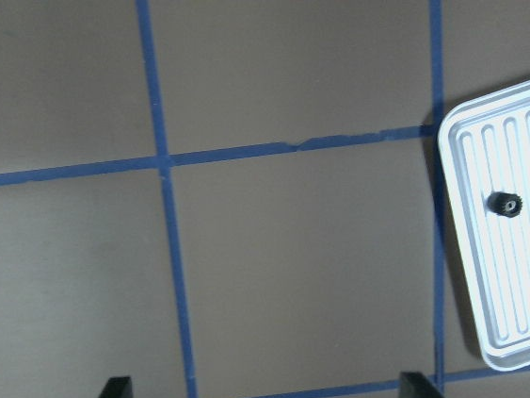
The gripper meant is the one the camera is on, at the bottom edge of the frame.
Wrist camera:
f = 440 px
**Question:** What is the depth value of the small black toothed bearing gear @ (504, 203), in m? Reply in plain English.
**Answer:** Looks like 0.388 m.

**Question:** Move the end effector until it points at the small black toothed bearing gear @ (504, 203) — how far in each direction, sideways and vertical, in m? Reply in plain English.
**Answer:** That's 0.230 m to the right and 0.053 m up.

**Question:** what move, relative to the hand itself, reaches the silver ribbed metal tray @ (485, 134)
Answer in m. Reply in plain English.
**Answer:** Should be 0.212 m to the right, 0.113 m up and 0.239 m forward.

